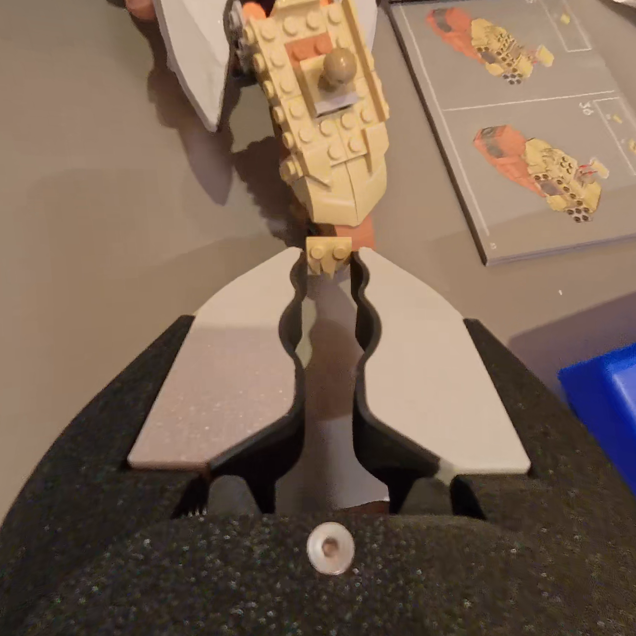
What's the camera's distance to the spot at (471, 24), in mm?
around 230 millimeters
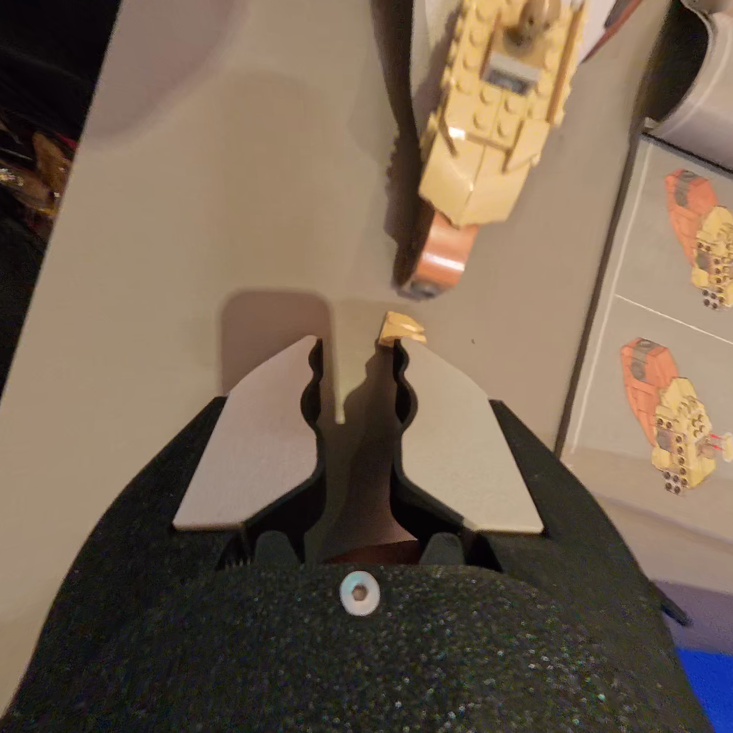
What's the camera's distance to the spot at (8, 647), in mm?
around 121 millimeters
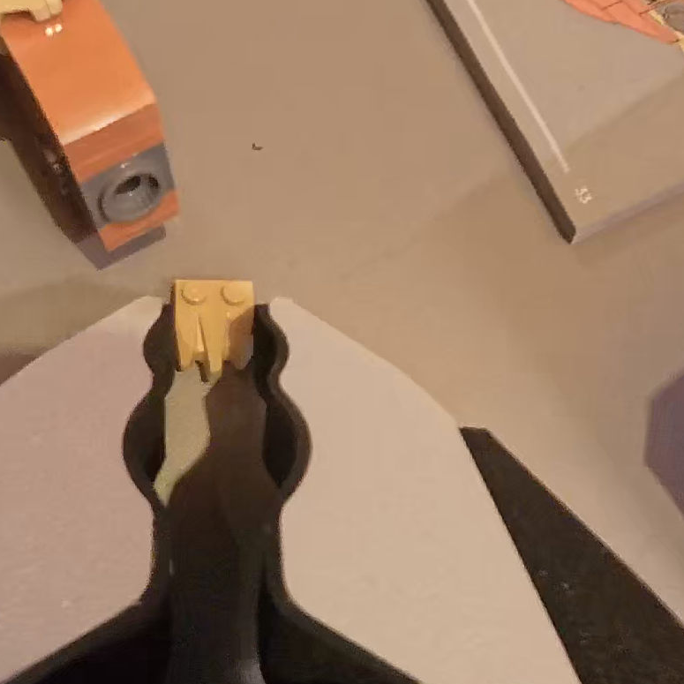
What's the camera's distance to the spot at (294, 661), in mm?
around 72 millimeters
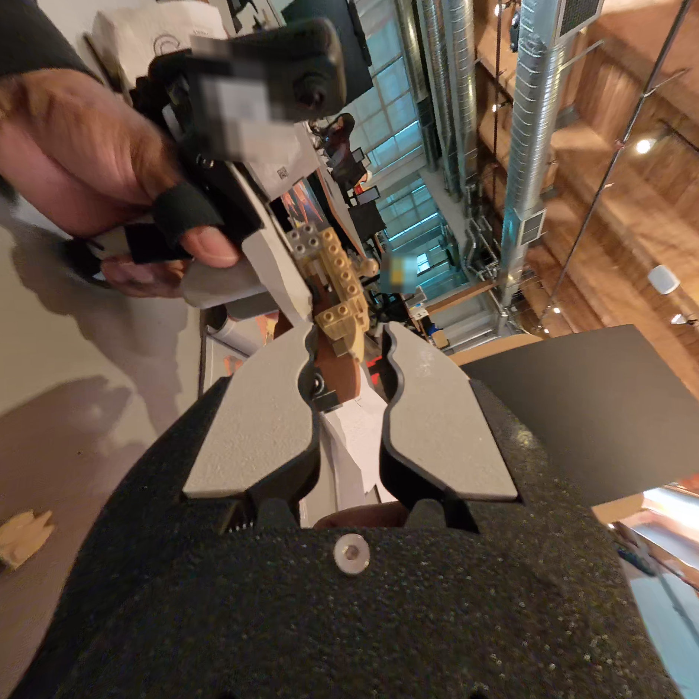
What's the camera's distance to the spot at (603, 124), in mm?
around 3147 millimeters
